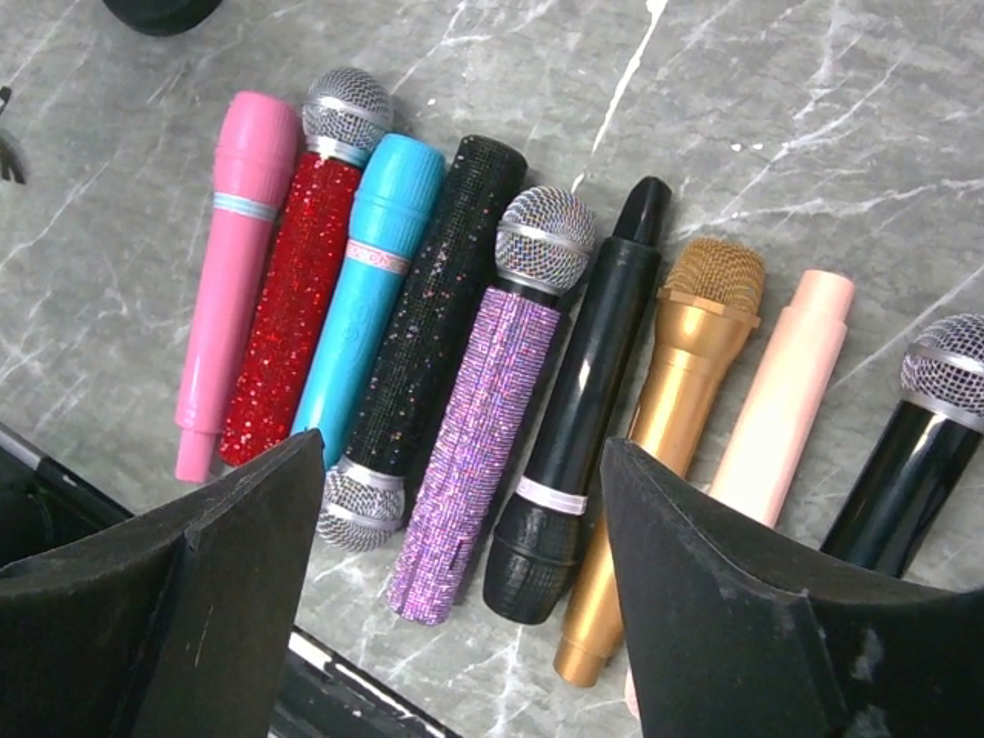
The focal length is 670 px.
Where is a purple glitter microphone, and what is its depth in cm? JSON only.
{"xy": [543, 231], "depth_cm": 32.6}
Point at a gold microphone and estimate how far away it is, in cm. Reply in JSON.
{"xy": [706, 315], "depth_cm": 31.0}
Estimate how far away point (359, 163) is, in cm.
37.2
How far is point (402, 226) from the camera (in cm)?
35.8
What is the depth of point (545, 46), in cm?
37.6
